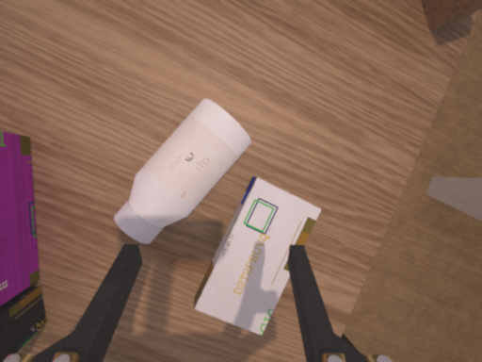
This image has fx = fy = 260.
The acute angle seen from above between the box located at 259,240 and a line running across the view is 64°.
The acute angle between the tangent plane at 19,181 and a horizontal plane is 90°.
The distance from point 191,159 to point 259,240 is 79 millimeters.
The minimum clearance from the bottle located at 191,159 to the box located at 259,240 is 20 millimeters.
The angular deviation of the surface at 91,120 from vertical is 90°.
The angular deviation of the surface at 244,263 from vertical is 90°.
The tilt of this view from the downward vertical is 9°.
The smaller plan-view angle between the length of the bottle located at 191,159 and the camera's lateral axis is 49°.
